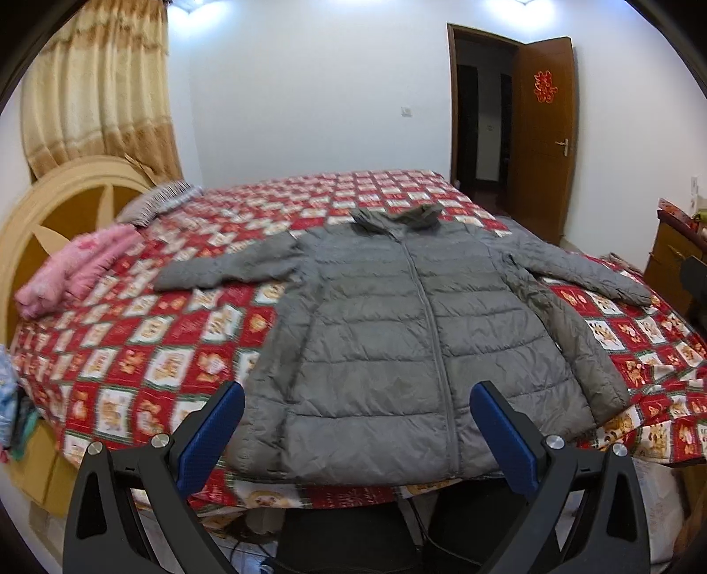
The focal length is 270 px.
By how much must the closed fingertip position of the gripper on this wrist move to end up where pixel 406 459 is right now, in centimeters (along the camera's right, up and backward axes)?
(5.2, -12.5, -11.4)

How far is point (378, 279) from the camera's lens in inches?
18.51

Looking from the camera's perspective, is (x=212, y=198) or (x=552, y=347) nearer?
(x=552, y=347)

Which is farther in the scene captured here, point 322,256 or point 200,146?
point 200,146

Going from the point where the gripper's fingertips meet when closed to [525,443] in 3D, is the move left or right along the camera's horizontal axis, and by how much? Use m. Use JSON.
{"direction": "right", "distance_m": 0.053}

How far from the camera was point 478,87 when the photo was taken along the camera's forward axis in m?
2.87

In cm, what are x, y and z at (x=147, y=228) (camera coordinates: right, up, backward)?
(-106.5, 38.5, -104.6)

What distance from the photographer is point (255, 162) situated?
2230 mm

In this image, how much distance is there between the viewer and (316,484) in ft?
0.76

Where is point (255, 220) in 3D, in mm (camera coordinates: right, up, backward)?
(-356, 297, -882)

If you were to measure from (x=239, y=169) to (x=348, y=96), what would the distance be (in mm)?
1249

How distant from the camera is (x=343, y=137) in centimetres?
214.1

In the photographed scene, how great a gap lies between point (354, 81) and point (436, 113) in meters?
0.80

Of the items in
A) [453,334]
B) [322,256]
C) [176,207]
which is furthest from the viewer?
[176,207]

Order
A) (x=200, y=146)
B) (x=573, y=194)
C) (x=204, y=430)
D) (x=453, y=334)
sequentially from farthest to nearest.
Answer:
(x=200, y=146) > (x=573, y=194) > (x=453, y=334) > (x=204, y=430)

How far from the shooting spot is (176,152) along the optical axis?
164.7 cm

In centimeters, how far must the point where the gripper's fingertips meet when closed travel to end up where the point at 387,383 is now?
19.3

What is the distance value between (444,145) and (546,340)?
98.88 inches

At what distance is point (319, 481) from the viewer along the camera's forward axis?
231 mm

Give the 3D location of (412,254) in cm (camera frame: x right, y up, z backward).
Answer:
(11.4, 10.2, -54.6)

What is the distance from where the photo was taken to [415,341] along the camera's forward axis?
35.6cm

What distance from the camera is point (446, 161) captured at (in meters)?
2.28

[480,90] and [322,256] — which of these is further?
[480,90]

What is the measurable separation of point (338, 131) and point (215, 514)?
8.616ft

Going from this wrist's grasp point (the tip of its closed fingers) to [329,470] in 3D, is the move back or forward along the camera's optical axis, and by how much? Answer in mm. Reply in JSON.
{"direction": "forward", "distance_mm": 104}

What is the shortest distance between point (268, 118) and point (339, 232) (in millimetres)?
2180

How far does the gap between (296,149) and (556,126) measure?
239.4cm
